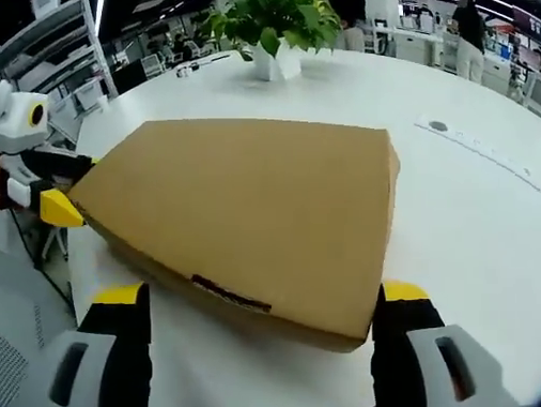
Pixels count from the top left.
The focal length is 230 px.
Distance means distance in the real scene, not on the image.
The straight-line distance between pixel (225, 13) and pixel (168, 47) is 226.2 in.
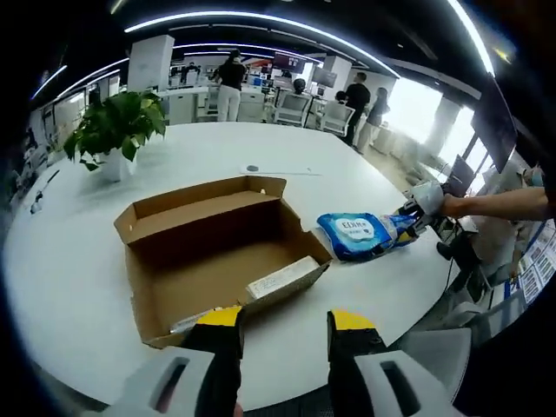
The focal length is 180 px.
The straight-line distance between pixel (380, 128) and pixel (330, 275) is 171.0 in.
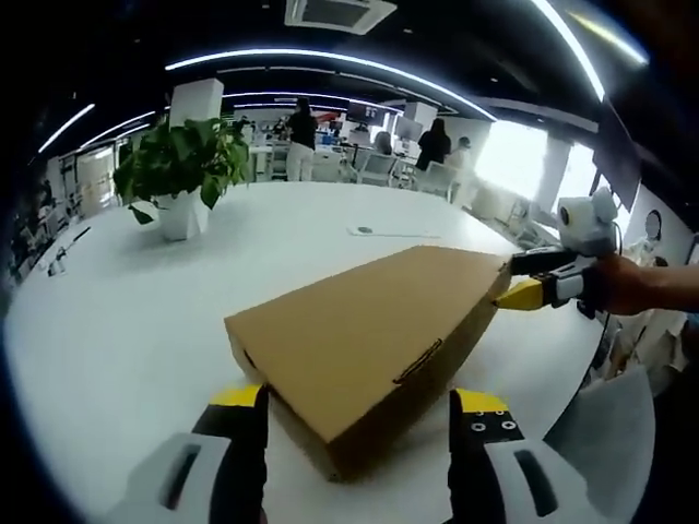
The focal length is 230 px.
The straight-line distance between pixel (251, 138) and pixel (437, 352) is 204.7 in.
